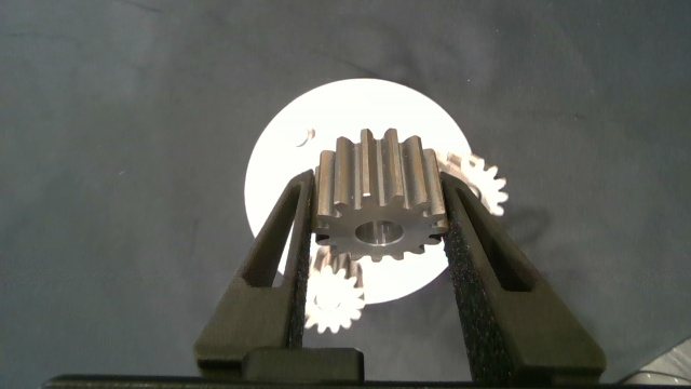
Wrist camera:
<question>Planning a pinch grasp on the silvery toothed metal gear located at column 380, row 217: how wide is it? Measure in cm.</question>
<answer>4cm</answer>
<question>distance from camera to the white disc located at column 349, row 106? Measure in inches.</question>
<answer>8in from the camera.</answer>
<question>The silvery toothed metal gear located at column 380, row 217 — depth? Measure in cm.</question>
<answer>11cm from the camera.</answer>
